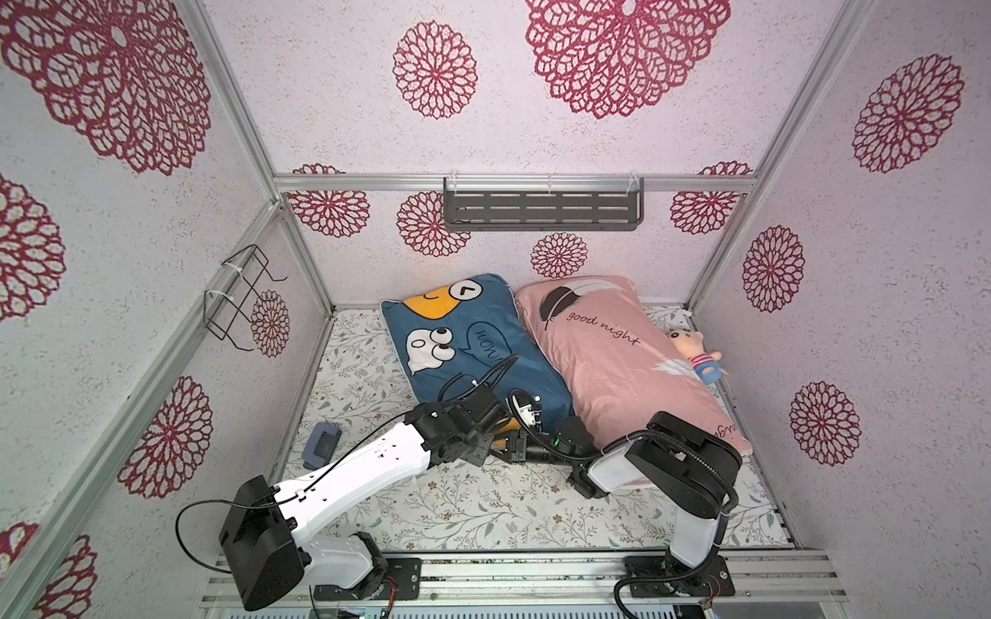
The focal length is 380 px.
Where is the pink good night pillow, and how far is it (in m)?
(619, 368), 0.912 m
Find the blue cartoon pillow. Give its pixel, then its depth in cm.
(446, 340), 106.7 cm
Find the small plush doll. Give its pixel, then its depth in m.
(707, 367), 0.981 m
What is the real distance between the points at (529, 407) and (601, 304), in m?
0.409
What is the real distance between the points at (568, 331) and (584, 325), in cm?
5.2
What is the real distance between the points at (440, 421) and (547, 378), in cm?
47.7
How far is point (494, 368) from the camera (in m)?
0.625
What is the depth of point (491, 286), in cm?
118.7
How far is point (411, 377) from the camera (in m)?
1.002
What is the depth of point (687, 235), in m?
1.092
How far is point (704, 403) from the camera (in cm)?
86.3
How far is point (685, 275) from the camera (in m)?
1.196
